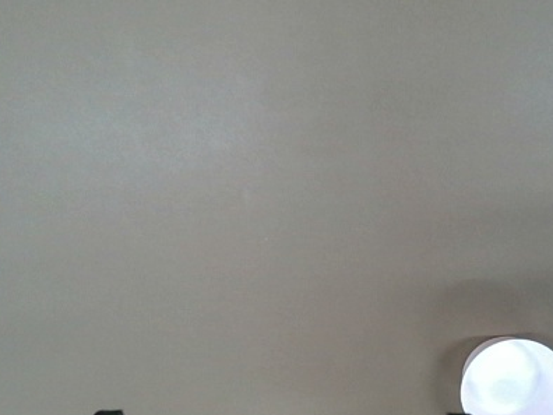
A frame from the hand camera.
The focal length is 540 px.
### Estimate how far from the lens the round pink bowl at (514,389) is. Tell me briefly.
591 mm, roughly.

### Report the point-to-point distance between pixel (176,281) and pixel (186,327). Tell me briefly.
About 56 mm, straight-line.

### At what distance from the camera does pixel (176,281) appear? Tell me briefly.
That's 635 mm.

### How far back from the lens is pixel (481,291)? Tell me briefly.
593 mm from the camera.

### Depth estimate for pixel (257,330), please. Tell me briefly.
Approximately 629 mm.

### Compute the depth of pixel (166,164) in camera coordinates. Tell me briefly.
About 623 mm.

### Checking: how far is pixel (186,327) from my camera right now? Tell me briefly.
Maybe 639 mm.

